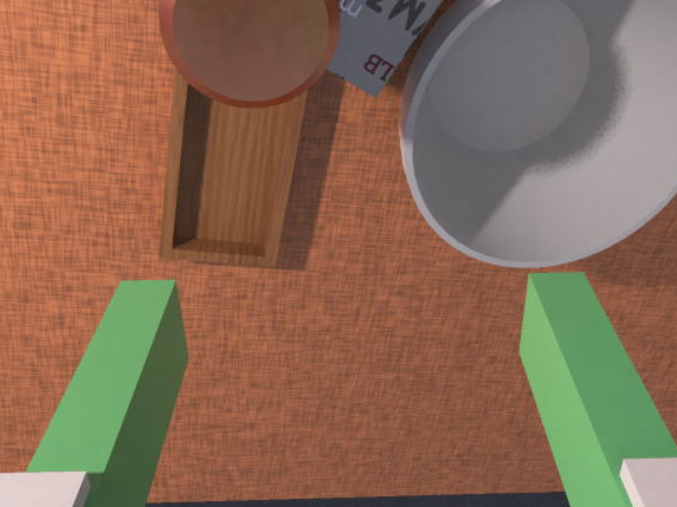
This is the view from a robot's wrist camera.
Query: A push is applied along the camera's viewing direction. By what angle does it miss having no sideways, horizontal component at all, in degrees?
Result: about 35 degrees
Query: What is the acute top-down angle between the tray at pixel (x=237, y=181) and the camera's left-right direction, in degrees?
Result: about 79 degrees
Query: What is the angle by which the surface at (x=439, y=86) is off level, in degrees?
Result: about 0 degrees
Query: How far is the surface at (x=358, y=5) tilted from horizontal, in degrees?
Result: about 0 degrees
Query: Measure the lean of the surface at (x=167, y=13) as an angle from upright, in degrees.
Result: about 46 degrees
